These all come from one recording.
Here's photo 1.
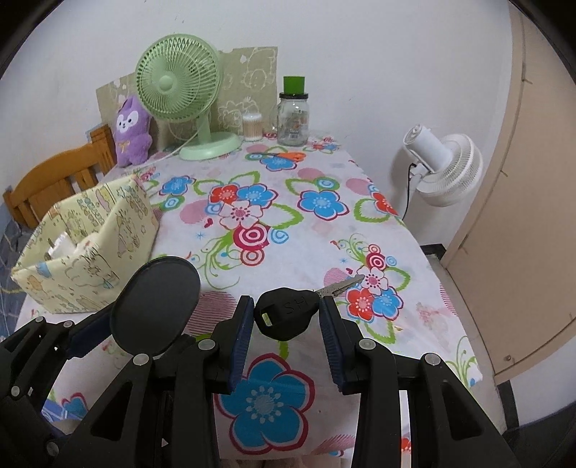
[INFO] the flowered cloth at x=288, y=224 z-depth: 314 mm
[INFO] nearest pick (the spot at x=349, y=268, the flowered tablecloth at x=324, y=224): the spot at x=349, y=268
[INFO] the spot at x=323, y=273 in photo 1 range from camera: 252 mm
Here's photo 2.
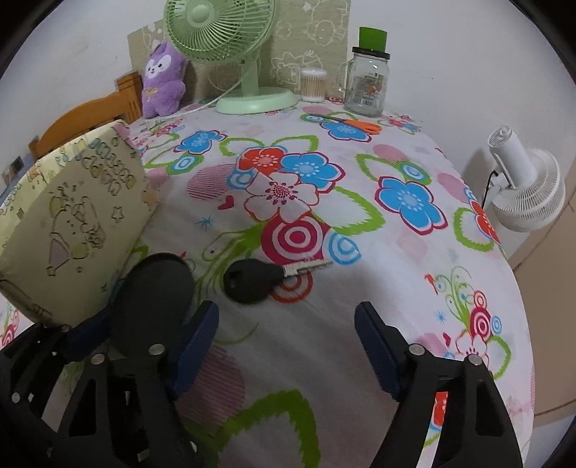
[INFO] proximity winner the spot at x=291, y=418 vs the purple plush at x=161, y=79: the spot at x=291, y=418
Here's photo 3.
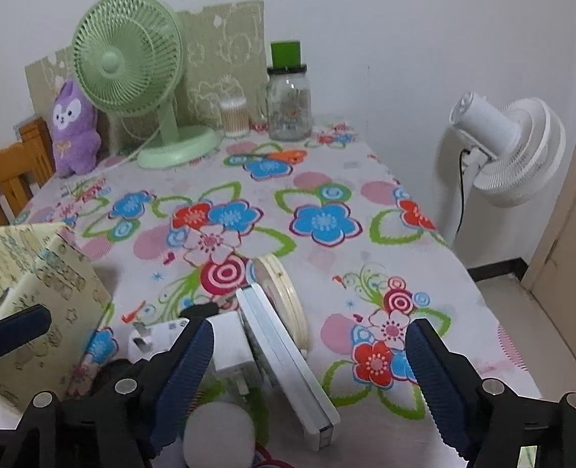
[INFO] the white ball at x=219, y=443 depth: 159 mm
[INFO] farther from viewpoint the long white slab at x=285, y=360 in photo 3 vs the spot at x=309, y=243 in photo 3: the spot at x=309, y=243 in photo 3
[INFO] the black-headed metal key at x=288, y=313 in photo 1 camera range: 117 mm
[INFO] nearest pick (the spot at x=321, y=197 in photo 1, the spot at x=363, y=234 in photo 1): the spot at x=363, y=234 in photo 1
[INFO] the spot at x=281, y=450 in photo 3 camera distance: 167 mm
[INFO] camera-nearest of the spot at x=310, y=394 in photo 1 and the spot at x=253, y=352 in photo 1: the spot at x=310, y=394 in photo 1
